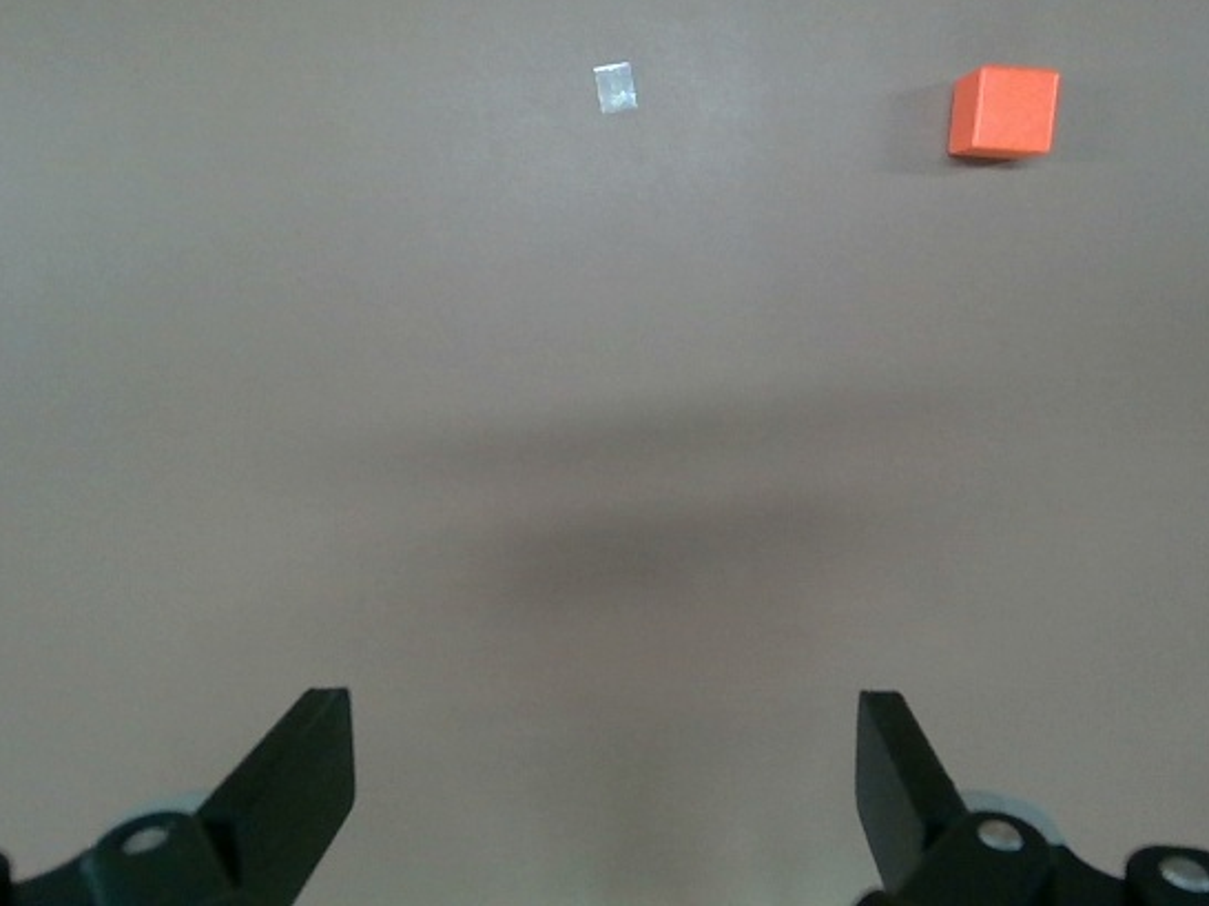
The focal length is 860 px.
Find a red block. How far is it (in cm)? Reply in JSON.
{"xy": [1001, 109], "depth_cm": 52.1}
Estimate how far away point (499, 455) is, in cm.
60.8
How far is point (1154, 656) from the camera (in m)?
0.644
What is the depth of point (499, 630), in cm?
63.3
